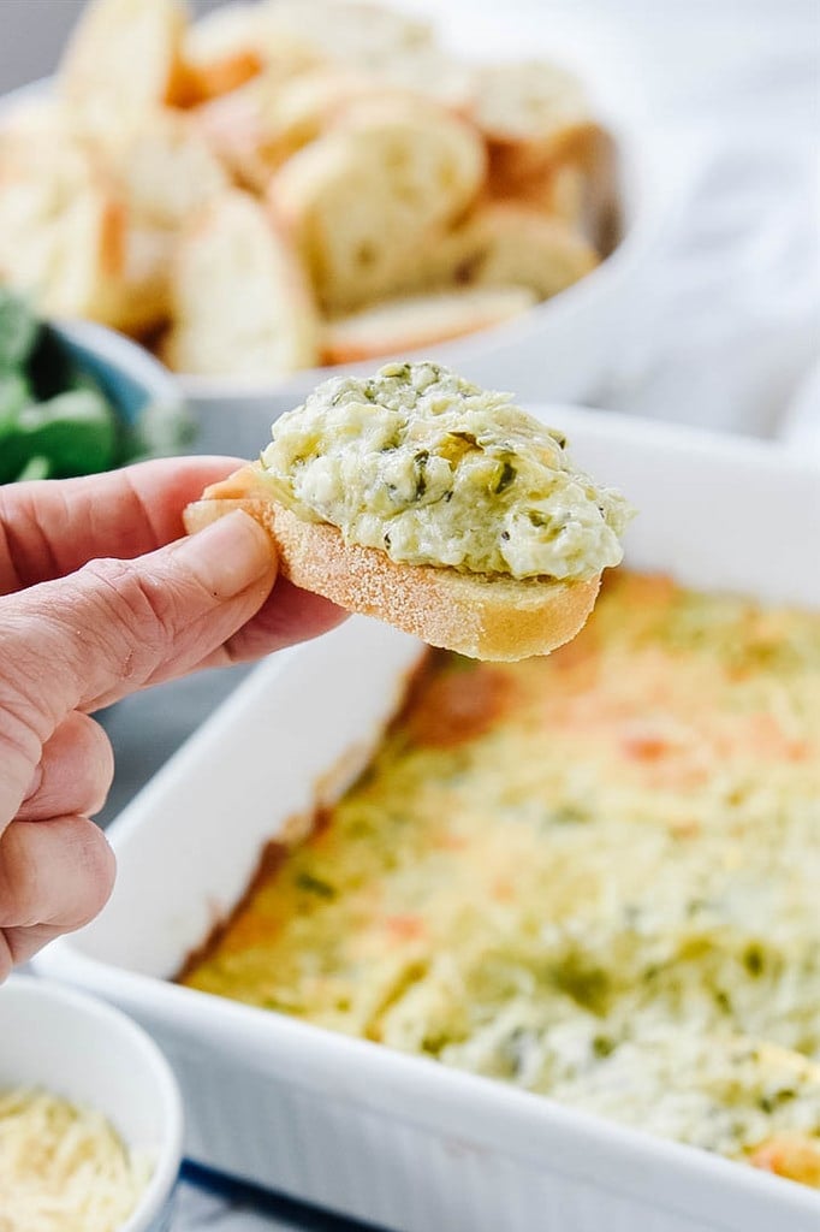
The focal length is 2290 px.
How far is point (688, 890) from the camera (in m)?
0.49
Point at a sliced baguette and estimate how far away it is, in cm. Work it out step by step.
Pixel: (406, 586)
Edges: (189, 505), (569, 638)
Span in pixels = √((569 − 189)² + (638 − 505)²) = 403 px
Actual span ≈ 6.5 cm
Distance = focal length × actual span ÷ span in pixels = 2290 × 6.5 ÷ 403 = 36.9 cm
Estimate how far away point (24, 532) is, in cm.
42.5
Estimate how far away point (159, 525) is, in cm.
42.7
